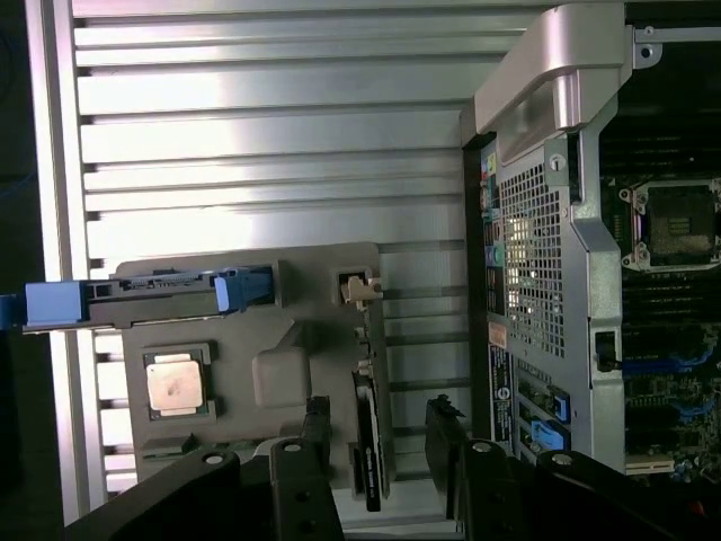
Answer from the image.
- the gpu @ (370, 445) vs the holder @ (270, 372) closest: The holder.
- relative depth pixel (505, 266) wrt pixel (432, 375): -63 millimetres.
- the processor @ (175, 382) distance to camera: 355 millimetres.
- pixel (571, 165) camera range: 229 millimetres.
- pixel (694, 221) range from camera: 366 millimetres.
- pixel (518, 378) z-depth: 355 millimetres.
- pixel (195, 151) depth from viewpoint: 373 millimetres.
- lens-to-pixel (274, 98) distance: 374 millimetres.
